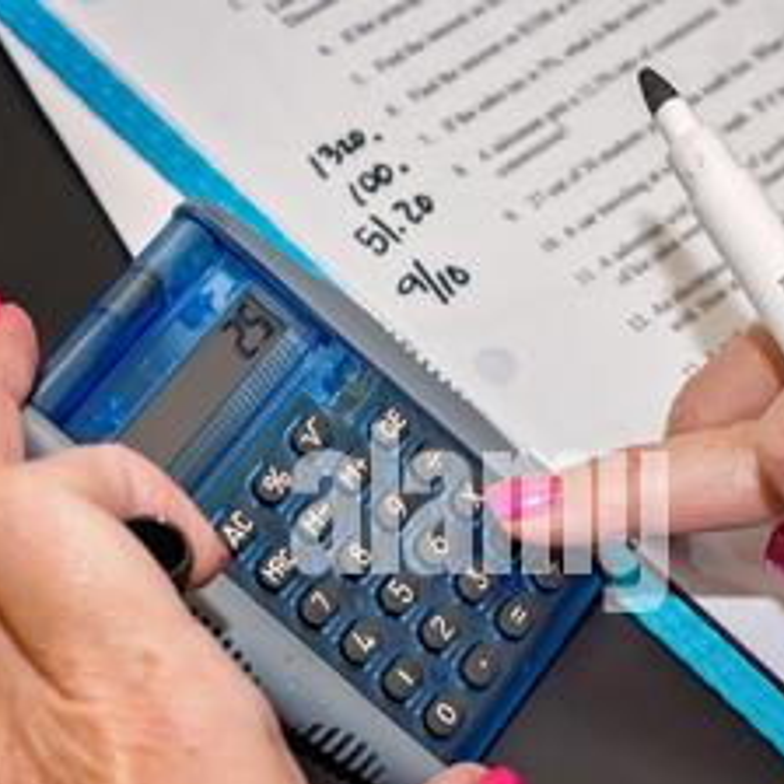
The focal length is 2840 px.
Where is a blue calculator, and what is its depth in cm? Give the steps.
Pixel: (320, 498)
Endpoints: (138, 260), (502, 729)
Size in the image = sqrt((502 - 138)^2 + (729 - 260)^2) = 594 px
Actual size ≈ 11.4 cm
Distance from the camera = focal length * actual size / size in the image = 2840 * 11.4 / 594 = 54.5 cm
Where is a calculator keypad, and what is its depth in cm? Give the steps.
Pixel: (393, 561)
Endpoints: (274, 425), (512, 701)
Size in the image = sqrt((512 - 274)^2 + (701 - 425)^2) = 364 px
Actual size ≈ 7.0 cm
Distance from the camera = focal length * actual size / size in the image = 2840 * 7.0 / 364 = 54.6 cm
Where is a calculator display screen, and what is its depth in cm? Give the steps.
Pixel: (204, 383)
Endpoints: (145, 453), (267, 309)
Size in the image = sqrt((267 - 145)^2 + (453 - 309)^2) = 189 px
Actual size ≈ 3.6 cm
Distance from the camera = focal length * actual size / size in the image = 2840 * 3.6 / 189 = 54.1 cm
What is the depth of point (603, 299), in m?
0.599
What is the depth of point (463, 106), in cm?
61.6
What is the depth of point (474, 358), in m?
0.586
